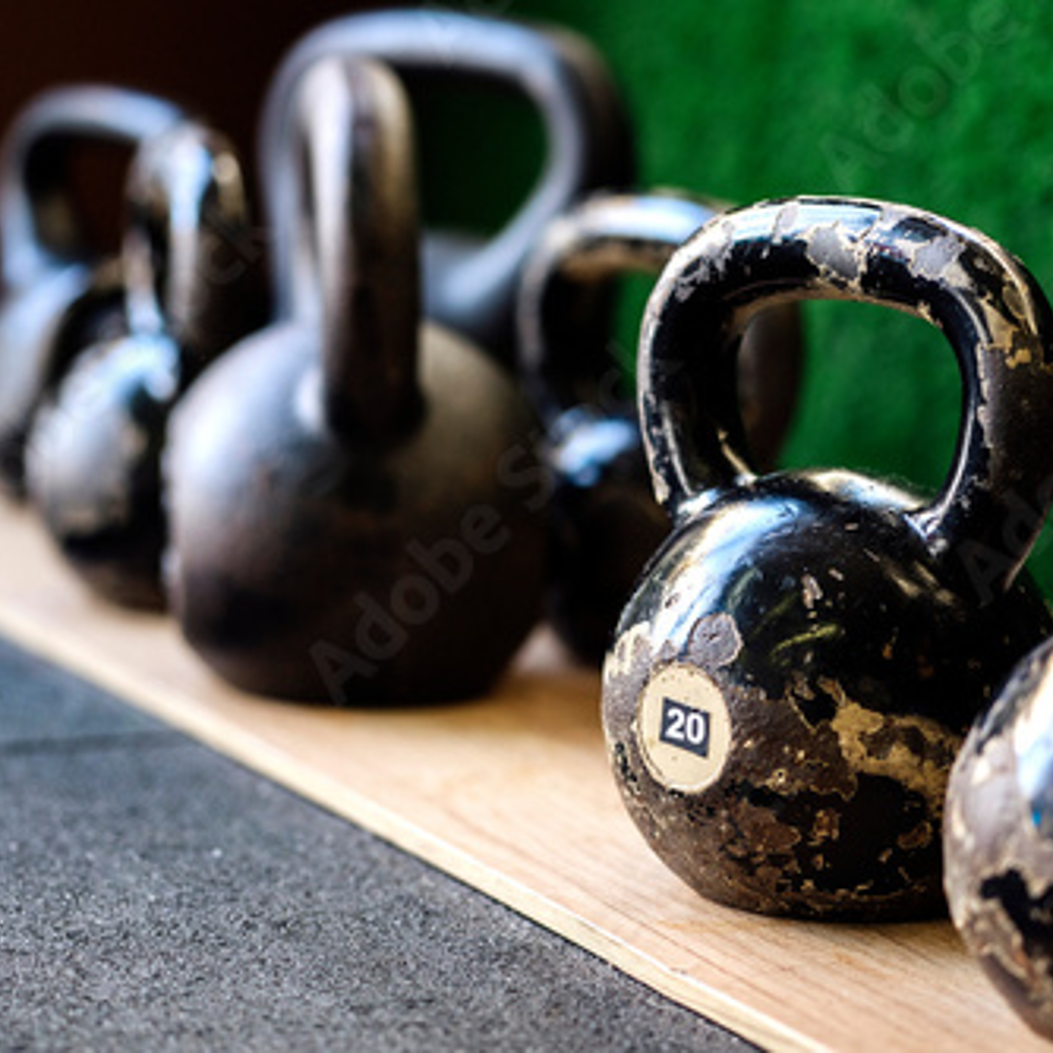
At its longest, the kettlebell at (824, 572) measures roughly 0.3 m.
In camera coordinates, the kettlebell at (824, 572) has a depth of 1.2 m.
